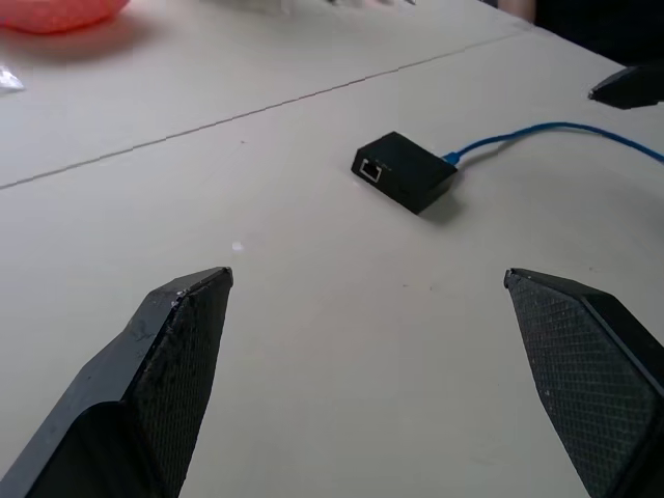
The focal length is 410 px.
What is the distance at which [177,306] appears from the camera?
2.82 inches

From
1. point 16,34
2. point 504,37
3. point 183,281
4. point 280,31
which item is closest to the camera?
point 183,281

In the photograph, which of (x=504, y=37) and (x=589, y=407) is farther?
(x=504, y=37)

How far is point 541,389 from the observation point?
85 mm

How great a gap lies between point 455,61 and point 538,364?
47.5cm

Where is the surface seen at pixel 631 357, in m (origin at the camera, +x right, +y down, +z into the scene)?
(0.045, 0.016, 0.062)

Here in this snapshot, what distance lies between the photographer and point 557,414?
3.08 inches

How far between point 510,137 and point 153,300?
1.174 ft

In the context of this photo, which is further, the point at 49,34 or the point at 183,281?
the point at 49,34

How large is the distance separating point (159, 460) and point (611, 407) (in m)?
0.071

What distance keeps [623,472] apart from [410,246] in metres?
0.184

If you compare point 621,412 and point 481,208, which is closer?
point 621,412

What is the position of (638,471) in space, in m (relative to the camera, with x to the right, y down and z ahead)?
(0.046, 0.033, 0.060)

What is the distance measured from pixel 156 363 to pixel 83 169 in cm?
21.3

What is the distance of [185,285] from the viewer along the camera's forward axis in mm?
80

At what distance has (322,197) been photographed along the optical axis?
0.840 feet

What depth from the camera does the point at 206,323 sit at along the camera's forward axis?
3.24 inches

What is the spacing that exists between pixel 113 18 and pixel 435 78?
31.5 centimetres

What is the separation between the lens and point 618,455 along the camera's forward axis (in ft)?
0.203

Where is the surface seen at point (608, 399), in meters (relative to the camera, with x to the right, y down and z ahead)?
(0.044, 0.024, 0.065)

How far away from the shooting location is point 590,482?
6.8 centimetres

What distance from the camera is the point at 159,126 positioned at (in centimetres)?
27.3

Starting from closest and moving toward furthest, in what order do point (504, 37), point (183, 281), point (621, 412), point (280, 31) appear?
point (621, 412), point (183, 281), point (280, 31), point (504, 37)
